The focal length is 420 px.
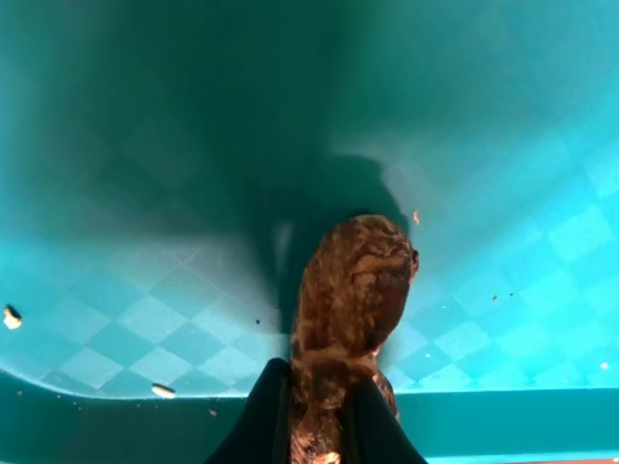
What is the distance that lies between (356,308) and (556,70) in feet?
0.18

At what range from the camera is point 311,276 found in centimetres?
8.5

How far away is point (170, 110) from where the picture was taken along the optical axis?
0.07 metres

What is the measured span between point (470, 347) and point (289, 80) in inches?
3.38

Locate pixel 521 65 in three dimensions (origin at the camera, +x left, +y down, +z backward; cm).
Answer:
(-3.7, -2.9, -7.2)

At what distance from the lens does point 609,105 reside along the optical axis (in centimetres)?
7.7

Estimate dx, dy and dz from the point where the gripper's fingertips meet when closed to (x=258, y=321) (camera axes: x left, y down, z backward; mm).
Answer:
(13, -12, -7)

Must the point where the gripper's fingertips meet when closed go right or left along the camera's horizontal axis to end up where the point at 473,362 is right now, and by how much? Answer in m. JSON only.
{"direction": "right", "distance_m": 0.046}

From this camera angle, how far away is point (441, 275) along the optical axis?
98 millimetres

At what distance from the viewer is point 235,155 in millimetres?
77

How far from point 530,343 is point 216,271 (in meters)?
0.09

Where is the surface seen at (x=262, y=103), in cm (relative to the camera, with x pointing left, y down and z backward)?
(0.8, -2.2, -7.2)

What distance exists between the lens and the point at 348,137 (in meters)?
0.08

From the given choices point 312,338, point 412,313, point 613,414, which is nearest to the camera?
point 312,338

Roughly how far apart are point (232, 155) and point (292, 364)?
4.4 centimetres

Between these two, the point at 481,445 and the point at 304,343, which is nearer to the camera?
the point at 304,343

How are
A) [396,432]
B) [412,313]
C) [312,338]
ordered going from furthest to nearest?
[412,313]
[312,338]
[396,432]

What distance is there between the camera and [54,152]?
0.07 meters

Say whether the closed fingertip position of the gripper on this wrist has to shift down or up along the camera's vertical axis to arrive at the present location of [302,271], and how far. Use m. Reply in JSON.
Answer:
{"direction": "up", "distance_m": 0.025}

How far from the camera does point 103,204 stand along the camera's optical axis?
8.2 centimetres

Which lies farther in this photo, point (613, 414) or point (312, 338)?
point (613, 414)

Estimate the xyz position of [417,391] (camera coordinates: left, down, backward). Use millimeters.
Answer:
(-32, 48, -124)

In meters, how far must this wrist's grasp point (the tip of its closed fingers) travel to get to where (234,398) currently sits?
0.04

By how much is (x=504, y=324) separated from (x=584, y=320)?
0.074 ft

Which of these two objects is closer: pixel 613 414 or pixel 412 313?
pixel 412 313

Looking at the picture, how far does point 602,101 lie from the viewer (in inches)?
3.00
